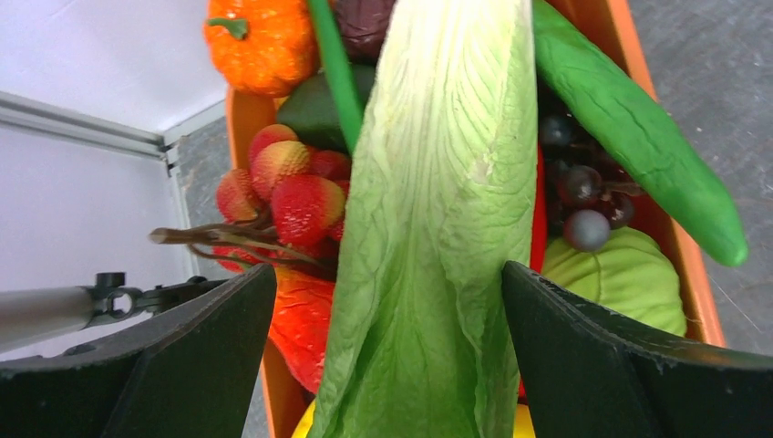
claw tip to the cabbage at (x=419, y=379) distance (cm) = 4.0
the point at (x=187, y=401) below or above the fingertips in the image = below
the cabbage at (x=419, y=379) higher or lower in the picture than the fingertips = lower
